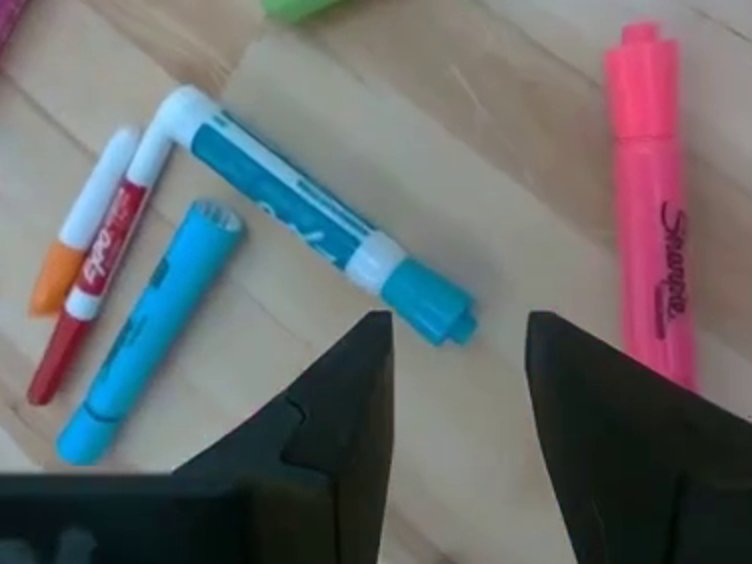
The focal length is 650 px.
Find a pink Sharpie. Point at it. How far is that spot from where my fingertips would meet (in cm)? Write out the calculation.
Where the fingertips would meet: pixel (460, 332), depth ~ 10.9 cm
Pink Sharpie: pixel (649, 201), depth ~ 16.5 cm
Forward = object depth - fingertip depth = 16.5 - 10.9 = 5.6 cm
Right of the fingertips ~ 5.3 cm
Down from the fingertips ~ -2.4 cm
Distance = sqrt(forward**2 + right**2 + down**2) = sqrt(5.6**2 + 5.3**2 + (-2.4)**2) = 8.1 cm
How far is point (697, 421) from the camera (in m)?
0.067
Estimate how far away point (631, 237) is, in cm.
16.9
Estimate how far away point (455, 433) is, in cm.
20.6
